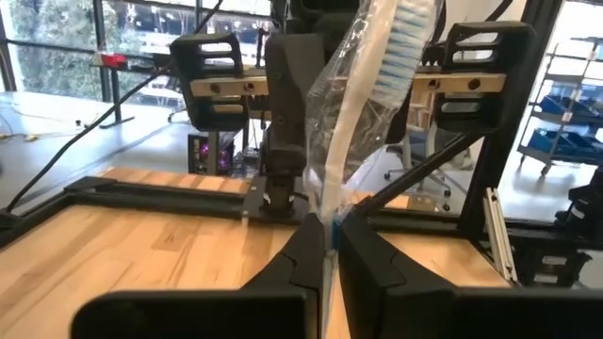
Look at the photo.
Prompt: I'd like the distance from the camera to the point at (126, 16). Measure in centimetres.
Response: Estimated at 388.1 centimetres.

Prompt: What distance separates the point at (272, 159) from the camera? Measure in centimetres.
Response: 49.9 centimetres from the camera.

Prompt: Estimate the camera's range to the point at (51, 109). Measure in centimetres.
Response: Maybe 412.6 centimetres.

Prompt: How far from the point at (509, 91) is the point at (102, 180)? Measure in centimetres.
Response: I'd say 65.4 centimetres.

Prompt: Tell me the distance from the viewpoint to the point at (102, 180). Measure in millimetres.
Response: Around 582 millimetres.

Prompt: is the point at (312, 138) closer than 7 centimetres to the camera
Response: no

